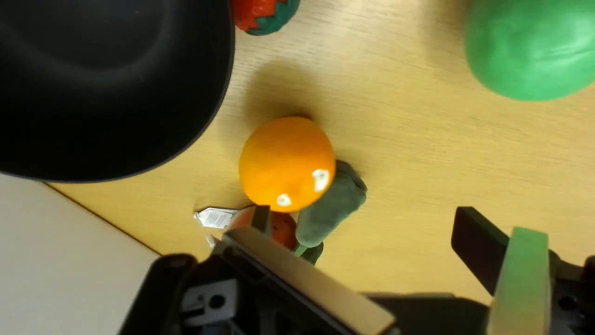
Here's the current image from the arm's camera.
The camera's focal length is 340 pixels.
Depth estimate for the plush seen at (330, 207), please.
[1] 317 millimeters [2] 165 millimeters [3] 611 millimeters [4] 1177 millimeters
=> [1] 317 millimeters
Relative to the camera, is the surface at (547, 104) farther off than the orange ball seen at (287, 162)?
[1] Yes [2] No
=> [1] Yes
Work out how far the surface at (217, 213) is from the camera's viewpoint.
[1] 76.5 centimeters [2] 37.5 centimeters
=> [2] 37.5 centimeters
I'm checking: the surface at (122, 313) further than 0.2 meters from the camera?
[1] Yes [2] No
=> [1] Yes
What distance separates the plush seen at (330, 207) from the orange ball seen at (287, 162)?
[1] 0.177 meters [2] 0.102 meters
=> [2] 0.102 meters
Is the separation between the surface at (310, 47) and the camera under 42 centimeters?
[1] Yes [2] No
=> [1] Yes
